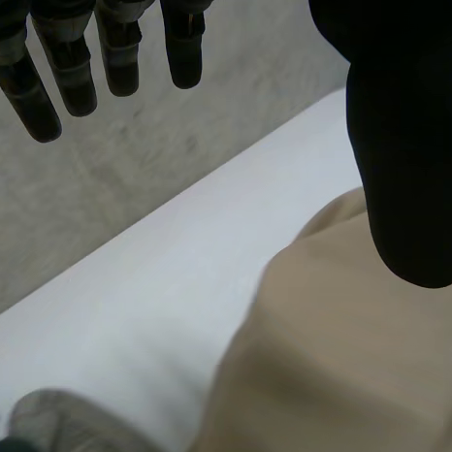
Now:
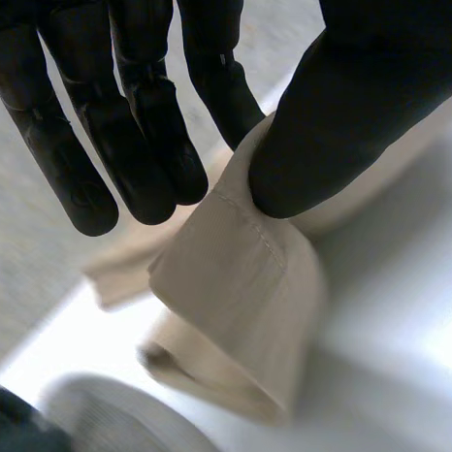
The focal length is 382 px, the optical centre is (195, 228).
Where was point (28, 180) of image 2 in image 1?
[26, 166]
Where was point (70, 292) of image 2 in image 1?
[43, 284]
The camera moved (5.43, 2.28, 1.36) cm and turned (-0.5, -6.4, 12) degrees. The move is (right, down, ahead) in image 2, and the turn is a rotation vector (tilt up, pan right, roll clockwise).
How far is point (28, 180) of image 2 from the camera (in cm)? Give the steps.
Match in image 1: (26, 166)
Lens distortion: small
Without the rotation = (26, 166) rotated by (0.5, 6.4, -12) degrees = (65, 196)
Disparity in x = 65 − 28 = 37 px
Pixels from centre = 65 − 195 = -130 px
Depth = (focal length × move right − pixels from centre × move ahead) ÷ disparity = (382 × 5.43 − (-130) × 1.36) ÷ 37 = (2074.26 − (-176.8)) ÷ 37 = 2251.06 ÷ 37 = 60.8 cm
